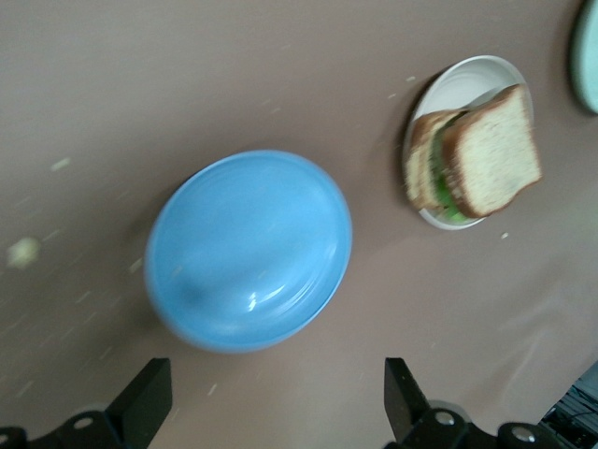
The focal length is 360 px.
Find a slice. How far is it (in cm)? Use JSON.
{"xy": [491, 159], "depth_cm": 36.8}
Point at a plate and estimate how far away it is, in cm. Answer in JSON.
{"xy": [248, 252], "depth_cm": 36.0}
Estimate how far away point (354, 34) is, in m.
0.347
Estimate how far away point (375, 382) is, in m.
0.506
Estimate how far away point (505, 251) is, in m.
0.548
